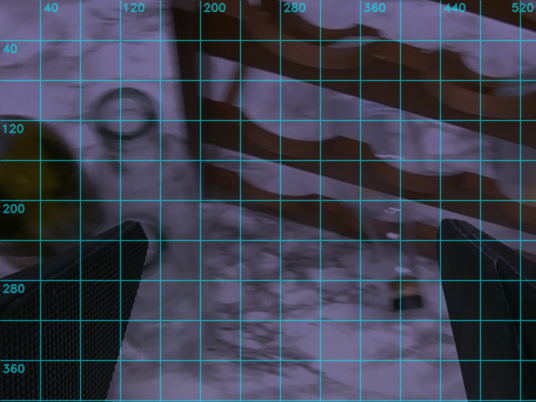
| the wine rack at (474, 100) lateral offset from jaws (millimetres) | right by 96 |
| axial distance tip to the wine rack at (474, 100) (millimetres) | 131 |
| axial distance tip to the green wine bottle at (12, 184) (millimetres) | 83 |
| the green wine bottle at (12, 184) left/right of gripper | left |
